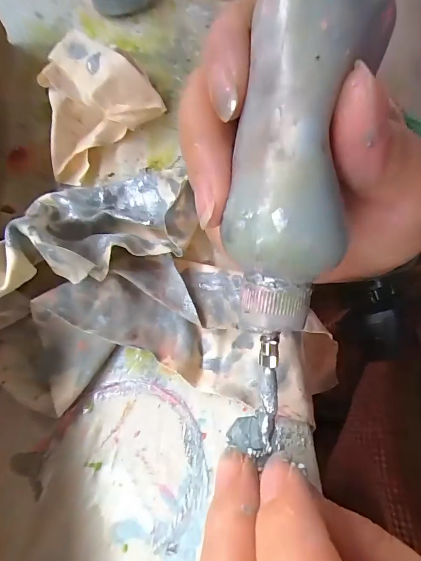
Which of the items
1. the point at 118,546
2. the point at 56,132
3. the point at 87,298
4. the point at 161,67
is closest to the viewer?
the point at 118,546

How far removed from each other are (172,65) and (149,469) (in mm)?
235

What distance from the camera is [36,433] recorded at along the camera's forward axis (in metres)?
0.135

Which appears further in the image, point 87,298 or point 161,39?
point 161,39

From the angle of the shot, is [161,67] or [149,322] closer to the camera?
[149,322]

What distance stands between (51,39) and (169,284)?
8.85 inches

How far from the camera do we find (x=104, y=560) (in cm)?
11.7

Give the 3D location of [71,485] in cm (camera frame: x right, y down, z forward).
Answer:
(-5.1, 7.6, 12.7)

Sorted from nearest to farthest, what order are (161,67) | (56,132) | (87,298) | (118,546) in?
(118,546), (87,298), (56,132), (161,67)

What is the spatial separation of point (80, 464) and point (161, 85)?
213mm

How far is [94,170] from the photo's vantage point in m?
0.187

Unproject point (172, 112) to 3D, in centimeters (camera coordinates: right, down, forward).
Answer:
(-2.3, -10.1, 20.7)

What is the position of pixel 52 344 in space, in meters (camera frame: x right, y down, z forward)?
(-0.066, 0.026, 0.143)

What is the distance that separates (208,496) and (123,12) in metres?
0.306

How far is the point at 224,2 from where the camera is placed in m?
0.253

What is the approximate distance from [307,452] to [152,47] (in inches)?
10.25

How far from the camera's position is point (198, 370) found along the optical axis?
0.139m

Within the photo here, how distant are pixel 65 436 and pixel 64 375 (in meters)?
0.023

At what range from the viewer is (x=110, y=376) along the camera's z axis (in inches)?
5.62

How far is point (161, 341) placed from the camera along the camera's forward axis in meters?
0.140

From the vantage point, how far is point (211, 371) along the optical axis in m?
0.139

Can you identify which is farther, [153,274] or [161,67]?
[161,67]

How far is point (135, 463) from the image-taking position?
0.422 ft
